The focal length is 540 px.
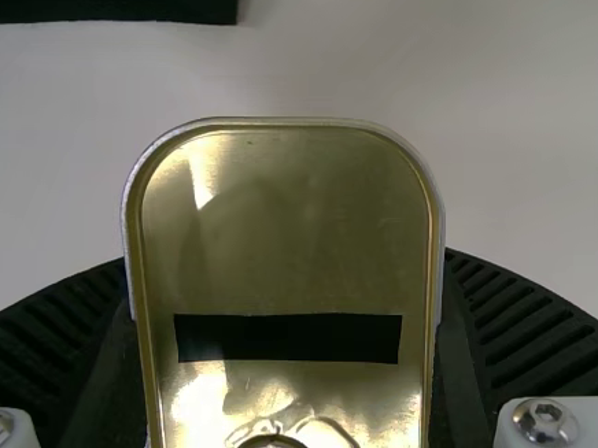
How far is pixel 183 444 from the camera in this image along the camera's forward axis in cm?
9.8

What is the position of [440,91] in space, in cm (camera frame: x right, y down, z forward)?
(5.6, -5.3, 21.0)

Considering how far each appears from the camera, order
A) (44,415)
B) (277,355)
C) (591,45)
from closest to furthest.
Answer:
(44,415) < (277,355) < (591,45)

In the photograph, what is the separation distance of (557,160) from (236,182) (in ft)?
0.54

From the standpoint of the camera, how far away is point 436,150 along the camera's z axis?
21.2 cm

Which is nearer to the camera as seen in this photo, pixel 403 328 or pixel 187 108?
pixel 403 328

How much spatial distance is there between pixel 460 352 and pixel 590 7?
0.600 ft

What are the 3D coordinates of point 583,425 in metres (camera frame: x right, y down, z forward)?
(0.033, 0.024, 0.061)

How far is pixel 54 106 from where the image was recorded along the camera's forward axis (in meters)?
0.22

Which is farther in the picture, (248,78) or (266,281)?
(248,78)

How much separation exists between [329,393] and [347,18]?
0.527 feet

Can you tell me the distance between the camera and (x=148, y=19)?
0.21 meters

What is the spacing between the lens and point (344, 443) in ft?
0.32

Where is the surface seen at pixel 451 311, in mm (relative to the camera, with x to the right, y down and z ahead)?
(27, 15, 92)

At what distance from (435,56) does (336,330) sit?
0.494 feet

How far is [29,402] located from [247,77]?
0.16 meters

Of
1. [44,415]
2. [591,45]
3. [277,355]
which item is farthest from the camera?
[591,45]

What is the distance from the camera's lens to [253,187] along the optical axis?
0.303 feet

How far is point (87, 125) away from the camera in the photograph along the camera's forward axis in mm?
222

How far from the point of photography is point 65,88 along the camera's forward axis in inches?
8.70

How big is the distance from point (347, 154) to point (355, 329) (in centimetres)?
3.1

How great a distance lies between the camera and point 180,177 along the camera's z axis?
9.3 centimetres

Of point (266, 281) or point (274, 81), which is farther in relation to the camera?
point (274, 81)
